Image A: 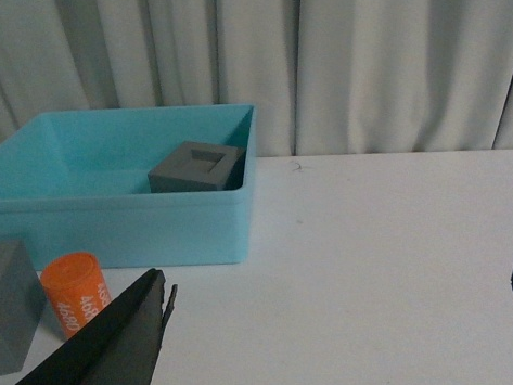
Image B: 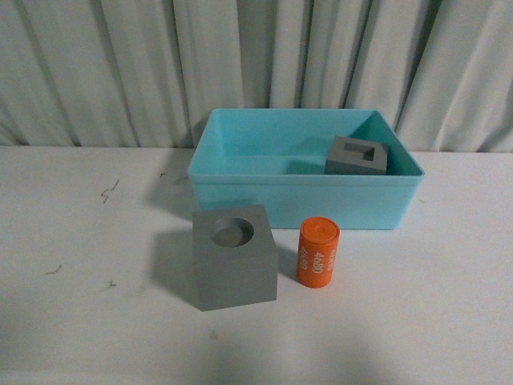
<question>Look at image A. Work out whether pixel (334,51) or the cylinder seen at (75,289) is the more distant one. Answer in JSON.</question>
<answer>{"value": "pixel (334,51)"}</answer>
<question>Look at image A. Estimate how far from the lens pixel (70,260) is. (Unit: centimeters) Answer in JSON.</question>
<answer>{"value_cm": 39.2}</answer>
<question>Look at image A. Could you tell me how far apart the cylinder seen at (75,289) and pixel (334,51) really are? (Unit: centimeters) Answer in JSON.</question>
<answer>{"value_cm": 42.9}</answer>
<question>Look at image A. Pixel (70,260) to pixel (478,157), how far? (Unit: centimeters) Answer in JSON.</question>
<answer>{"value_cm": 59.2}</answer>
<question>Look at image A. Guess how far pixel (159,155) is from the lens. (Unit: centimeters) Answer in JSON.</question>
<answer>{"value_cm": 67.0}</answer>
